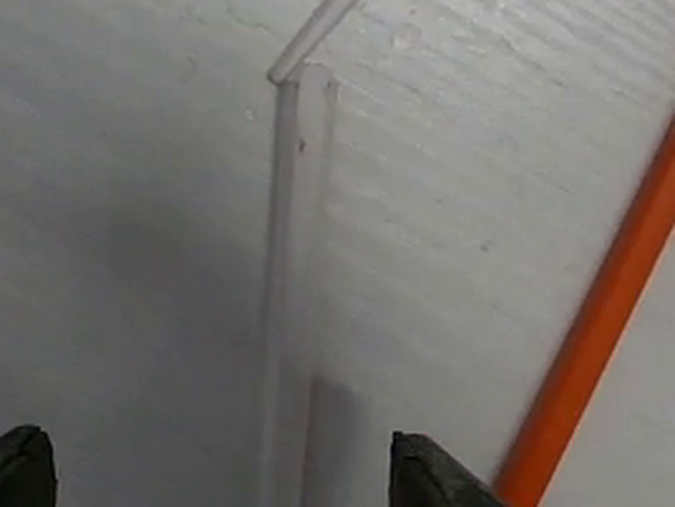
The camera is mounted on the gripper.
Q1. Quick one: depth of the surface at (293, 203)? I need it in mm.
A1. About 157 mm from the camera.

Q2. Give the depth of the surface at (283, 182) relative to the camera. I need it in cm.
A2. It's roughly 15.6 cm from the lens.

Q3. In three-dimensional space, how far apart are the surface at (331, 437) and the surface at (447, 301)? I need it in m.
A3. ~0.030 m

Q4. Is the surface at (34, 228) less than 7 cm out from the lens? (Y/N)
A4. N

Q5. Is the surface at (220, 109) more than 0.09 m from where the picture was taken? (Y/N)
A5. Y

